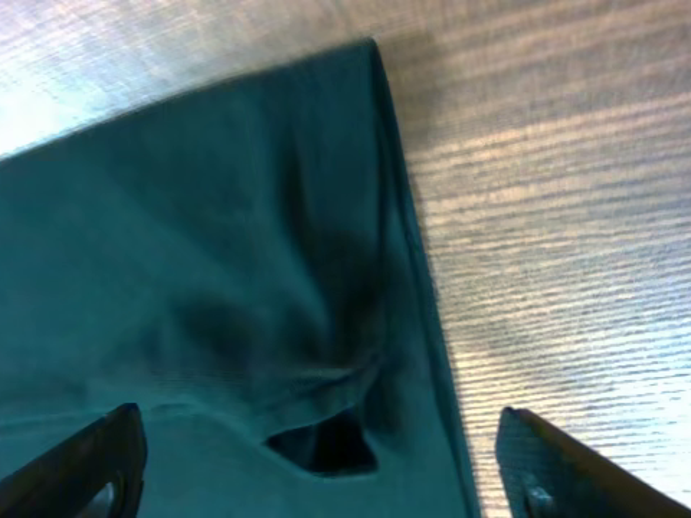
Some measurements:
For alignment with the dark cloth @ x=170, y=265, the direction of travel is left.
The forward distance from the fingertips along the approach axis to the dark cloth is 2.9 in.
